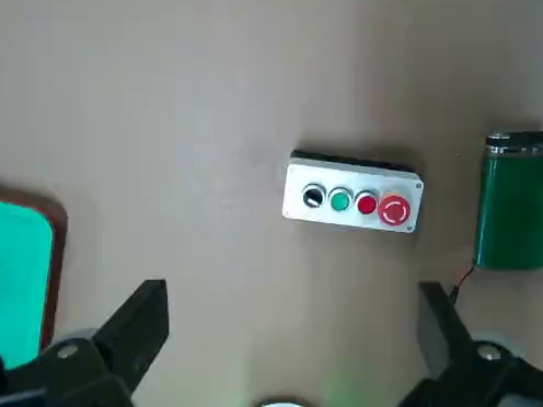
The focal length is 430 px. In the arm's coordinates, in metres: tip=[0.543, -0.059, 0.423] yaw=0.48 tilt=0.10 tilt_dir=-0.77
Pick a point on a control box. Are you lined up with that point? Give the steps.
Control box: at (351, 201)
Spot straight below the gripper: (306, 118)
Gap right in the picture ≈ 0.055 m
Gap up in the picture ≈ -0.094 m
Picture right, in the arm's axes = (cos(yaw), sin(yaw)) = (cos(0.48), sin(0.48)) = (0.887, 0.462)
Picture up, in the arm's axes = (-sin(yaw), cos(yaw)) = (-0.462, 0.887)
Move = gap right · picture right + gap up · picture up = 0.055 · (0.887, 0.462) + (-0.094) · (-0.462, 0.887) = (0.092, -0.058) m
New position = tip + move = (0.543, -0.059) + (0.092, -0.058) = (0.635, -0.117) m
Length of the move = √(0.092² + (-0.058)²) = 0.109 m
Lined up (within 0.02 m)? 0.109 ≥ 0.02, so no
